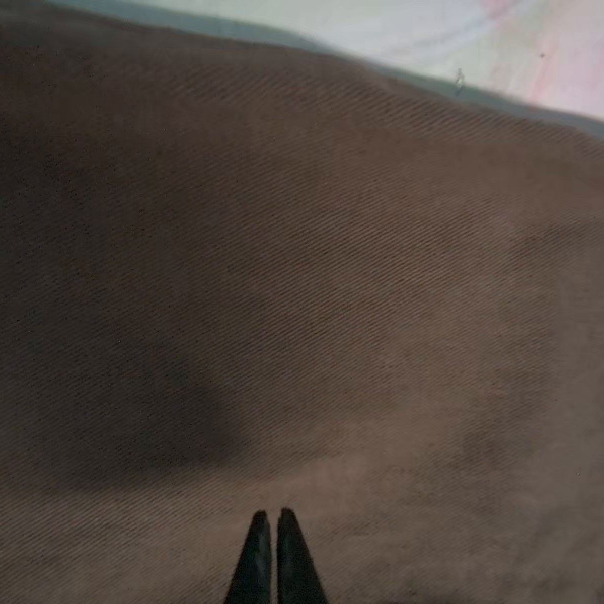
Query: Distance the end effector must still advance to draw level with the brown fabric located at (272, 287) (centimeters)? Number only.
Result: 4.5
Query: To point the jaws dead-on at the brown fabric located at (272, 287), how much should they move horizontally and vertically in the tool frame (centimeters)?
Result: 0.1 right; 4.8 up
